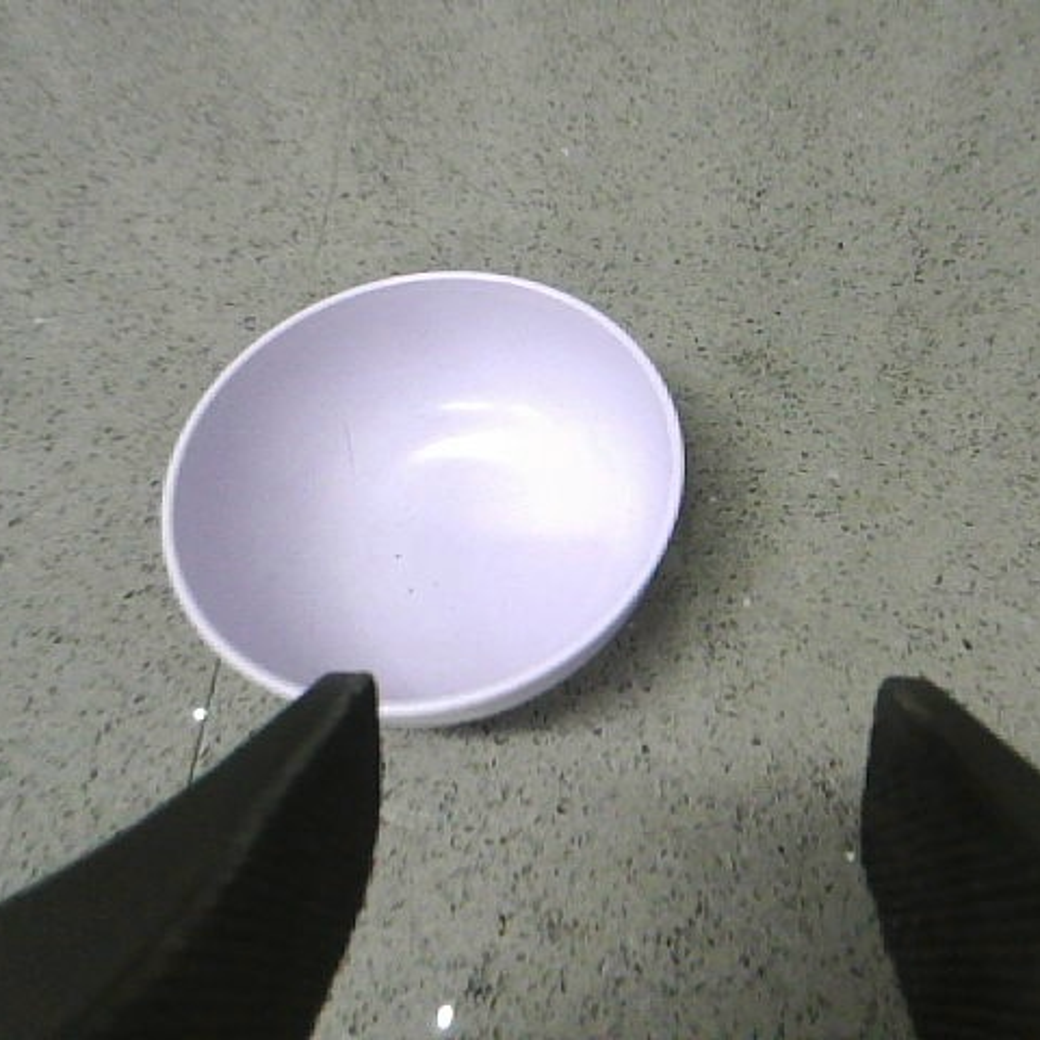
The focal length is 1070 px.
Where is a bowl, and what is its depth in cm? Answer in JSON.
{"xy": [423, 488], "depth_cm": 32.7}
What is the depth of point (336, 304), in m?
0.31
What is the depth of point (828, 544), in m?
0.33
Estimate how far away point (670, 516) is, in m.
0.26
